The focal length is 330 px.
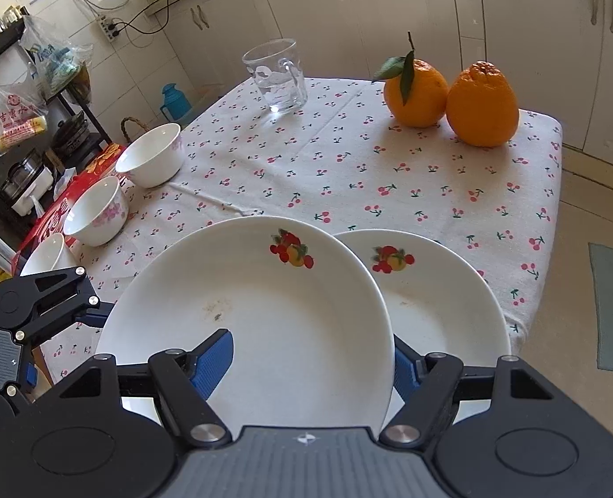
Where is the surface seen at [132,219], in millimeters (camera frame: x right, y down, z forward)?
(-243, -43, 415)

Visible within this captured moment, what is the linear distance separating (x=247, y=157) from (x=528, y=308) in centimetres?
35.5

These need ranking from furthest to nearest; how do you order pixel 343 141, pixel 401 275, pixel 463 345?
pixel 343 141, pixel 401 275, pixel 463 345

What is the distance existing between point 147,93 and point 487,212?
194.4 centimetres

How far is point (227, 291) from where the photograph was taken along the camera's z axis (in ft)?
0.611

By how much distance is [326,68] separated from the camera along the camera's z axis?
1.229 meters

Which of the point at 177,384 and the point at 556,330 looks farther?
the point at 556,330

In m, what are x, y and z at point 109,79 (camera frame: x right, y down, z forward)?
(-1.071, -0.937, 1.396)

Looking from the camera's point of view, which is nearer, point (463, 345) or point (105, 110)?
point (463, 345)

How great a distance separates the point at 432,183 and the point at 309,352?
0.716 feet

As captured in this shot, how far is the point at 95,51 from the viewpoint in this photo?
1244mm

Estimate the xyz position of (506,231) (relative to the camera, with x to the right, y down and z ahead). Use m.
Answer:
(0.168, -0.016, 0.241)

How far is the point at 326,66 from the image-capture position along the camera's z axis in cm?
122.0

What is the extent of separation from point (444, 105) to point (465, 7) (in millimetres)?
757

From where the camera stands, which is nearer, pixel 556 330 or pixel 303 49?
pixel 556 330

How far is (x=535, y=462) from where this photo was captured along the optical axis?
1.56 inches

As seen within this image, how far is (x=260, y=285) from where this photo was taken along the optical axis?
181 millimetres

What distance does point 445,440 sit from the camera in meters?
0.051

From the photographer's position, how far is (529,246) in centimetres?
22.6

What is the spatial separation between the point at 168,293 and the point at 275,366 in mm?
79

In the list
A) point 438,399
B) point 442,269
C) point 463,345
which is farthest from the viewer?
point 442,269

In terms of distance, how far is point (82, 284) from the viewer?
0.197 meters

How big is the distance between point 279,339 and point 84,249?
0.402 meters
